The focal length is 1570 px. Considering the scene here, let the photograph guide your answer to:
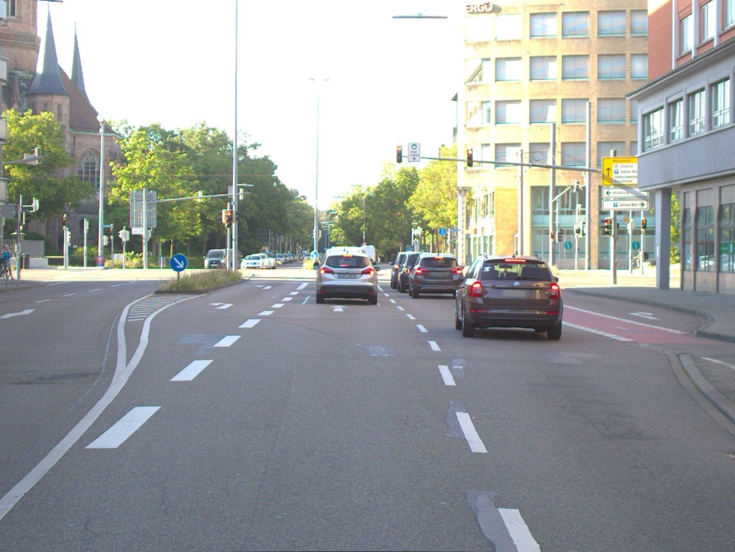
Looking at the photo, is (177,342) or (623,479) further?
(177,342)

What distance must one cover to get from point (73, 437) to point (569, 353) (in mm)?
12389

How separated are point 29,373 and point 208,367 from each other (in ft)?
7.27

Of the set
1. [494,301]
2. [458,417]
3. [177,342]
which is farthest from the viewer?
[494,301]

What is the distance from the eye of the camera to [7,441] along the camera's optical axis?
41.8 ft

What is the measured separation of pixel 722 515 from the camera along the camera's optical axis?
32.1 ft

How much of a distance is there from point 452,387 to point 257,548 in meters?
9.80

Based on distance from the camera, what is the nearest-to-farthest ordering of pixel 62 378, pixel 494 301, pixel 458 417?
1. pixel 458 417
2. pixel 62 378
3. pixel 494 301

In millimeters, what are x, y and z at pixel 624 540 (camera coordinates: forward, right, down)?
(8825, 1438, 1466)

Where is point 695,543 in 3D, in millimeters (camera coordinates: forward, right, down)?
(8742, 1814, 1469)

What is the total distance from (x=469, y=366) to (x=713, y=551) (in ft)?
39.8

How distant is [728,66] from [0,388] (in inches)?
1574

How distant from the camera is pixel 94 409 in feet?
49.2

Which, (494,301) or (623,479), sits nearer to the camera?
(623,479)

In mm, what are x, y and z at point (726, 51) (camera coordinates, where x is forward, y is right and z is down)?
(51502, 11687, -7277)

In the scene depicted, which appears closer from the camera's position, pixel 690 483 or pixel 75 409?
pixel 690 483

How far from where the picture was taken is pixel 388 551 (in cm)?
816

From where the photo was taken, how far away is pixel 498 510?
31.6 feet

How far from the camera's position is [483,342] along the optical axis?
2599 cm

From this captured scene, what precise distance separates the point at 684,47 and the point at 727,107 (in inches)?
326

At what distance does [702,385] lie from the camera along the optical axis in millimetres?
19585

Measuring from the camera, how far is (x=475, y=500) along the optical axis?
9.92 meters

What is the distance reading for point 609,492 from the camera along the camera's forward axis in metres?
10.5
